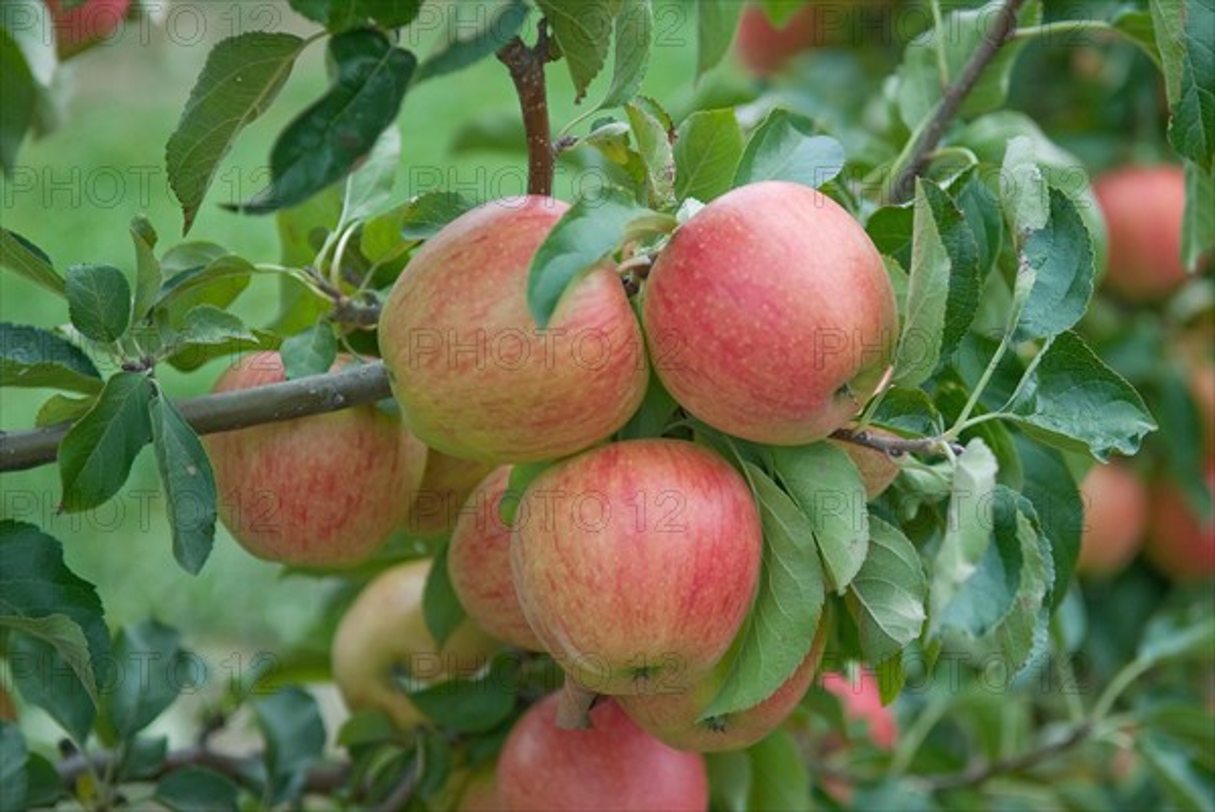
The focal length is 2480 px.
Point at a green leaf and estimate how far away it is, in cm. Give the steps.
Location: (774, 604)
Edges: (756, 703), (792, 501)
Apparent span = sqrt((792 - 756)^2 + (703 - 501)^2) = 205 px
Real span ≈ 6.1 cm
Distance = focal length * real span / apparent span = 2480 * 6.1 / 205 = 73.8 cm
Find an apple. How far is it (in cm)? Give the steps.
Location: (503, 345)
Edges: (412, 260), (612, 432)
Apparent span = sqrt((612 - 412)^2 + (432 - 260)^2) = 264 px
Real span ≈ 7.6 cm
Distance = focal length * real span / apparent span = 2480 * 7.6 / 264 = 71.4 cm
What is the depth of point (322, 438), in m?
0.797
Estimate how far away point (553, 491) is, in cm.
72.0
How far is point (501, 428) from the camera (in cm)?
71.2
